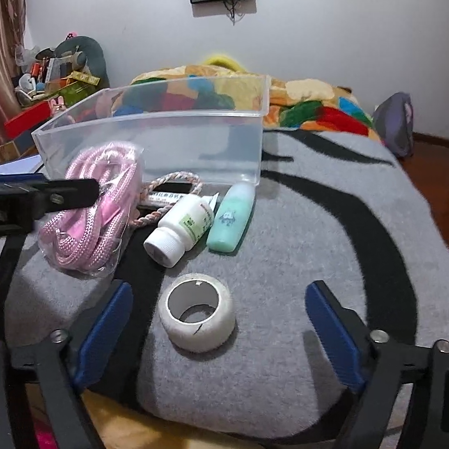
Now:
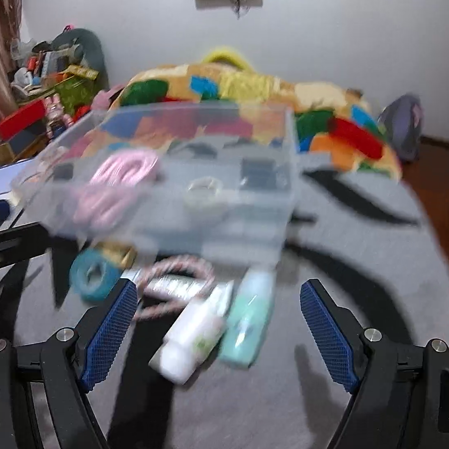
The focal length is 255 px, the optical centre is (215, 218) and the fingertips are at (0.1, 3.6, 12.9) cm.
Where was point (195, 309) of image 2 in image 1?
[185, 198]
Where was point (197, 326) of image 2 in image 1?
[186, 208]
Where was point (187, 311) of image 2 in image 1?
[178, 201]
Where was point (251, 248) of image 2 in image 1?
[234, 173]
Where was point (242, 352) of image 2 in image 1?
[227, 236]
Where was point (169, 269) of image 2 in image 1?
[163, 181]
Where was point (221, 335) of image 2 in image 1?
[208, 226]
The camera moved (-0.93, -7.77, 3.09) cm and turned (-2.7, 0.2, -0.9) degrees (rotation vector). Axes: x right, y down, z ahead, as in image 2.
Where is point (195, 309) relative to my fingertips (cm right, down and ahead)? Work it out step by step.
In image 1: (185, 198)
Lens distortion: small
Without the rotation = (185, 198) rotated by (2.7, -0.2, 0.9) degrees = (184, 185)
Shift in y = 185 − 309 = -124 px
Pixels from centre = 185 − 218 = -33 px
Depth = (focal length × move down − pixels from centre × move ahead) ÷ shift = (255 × (-7.77) − (-33) × 3.09) ÷ (-124) = (-1981.35 − (-101.97)) ÷ (-124) = -1879.38 ÷ (-124) = 15.2 cm
Right of the camera ≈ -1.3 cm
Down from the camera ≈ 5.7 cm
From the fingertips = (right, down, depth) − fingertips = (-1.3, 5.7, 15.2) − (0.1, 3.6, 12.9) = (-1.4, 2.1, 2.3) cm
Between the fingers? no
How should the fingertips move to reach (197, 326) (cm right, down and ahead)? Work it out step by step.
In image 1: (186, 208)
Lens distortion: small
Without the rotation = (186, 208) rotated by (2.7, -0.2, 0.9) degrees = (185, 195)
Shift in y = 195 − 326 = -131 px
Pixels from centre = 195 − 218 = -23 px
Depth = (focal length × move down − pixels from centre × move ahead) ÷ shift = (255 × (-7.77) − (-23) × 3.09) ÷ (-131) = (-1981.35 − (-71.07)) ÷ (-131) = -1910.28 ÷ (-131) = 14.6 cm
Right of the camera ≈ -1.1 cm
Down from the camera ≈ 6.7 cm
From the fingertips = (right, down, depth) − fingertips = (-1.1, 6.7, 14.6) − (0.1, 3.6, 12.9) = (-1.2, 3.1, 1.7) cm
Between the fingers? no
